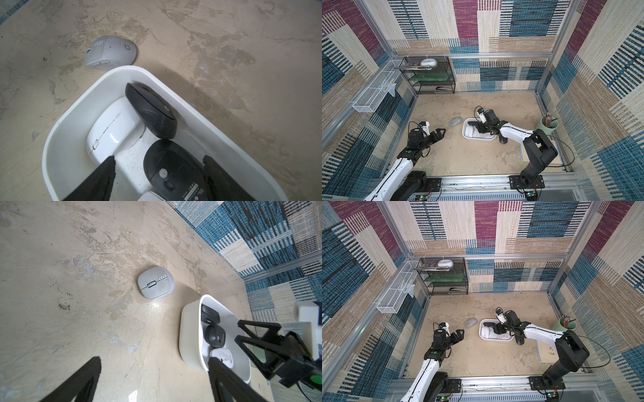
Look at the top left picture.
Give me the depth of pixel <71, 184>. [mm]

139 mm

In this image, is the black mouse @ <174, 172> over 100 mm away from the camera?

yes

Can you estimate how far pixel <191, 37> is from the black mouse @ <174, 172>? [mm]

233 mm

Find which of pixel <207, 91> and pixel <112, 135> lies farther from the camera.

pixel <207, 91>

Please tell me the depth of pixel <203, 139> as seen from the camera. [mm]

160 mm

